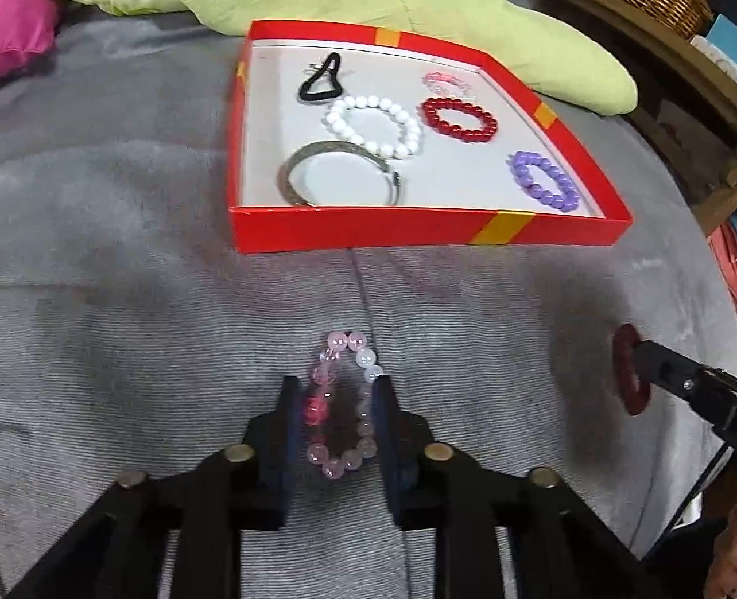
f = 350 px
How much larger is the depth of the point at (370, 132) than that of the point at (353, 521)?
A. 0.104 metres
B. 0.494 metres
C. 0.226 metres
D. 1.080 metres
A
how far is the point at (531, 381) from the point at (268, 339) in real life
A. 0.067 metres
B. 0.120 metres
B
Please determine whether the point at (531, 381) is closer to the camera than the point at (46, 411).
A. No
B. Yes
A
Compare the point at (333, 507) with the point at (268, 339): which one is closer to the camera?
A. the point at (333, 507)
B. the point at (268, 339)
A
